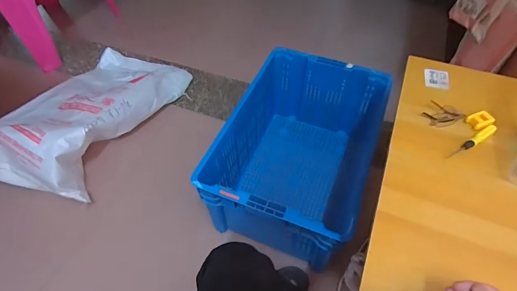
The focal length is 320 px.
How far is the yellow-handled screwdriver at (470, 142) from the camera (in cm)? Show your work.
Edges: (447, 157), (495, 125)
Actual size across the line of sight ≈ 10.4 cm
Size in pixels = √((495 − 447)² + (157 − 125)²) = 58 px
Depth = focal length × actual size / size in pixels = 320 × 10.4 / 58 = 57.4 cm
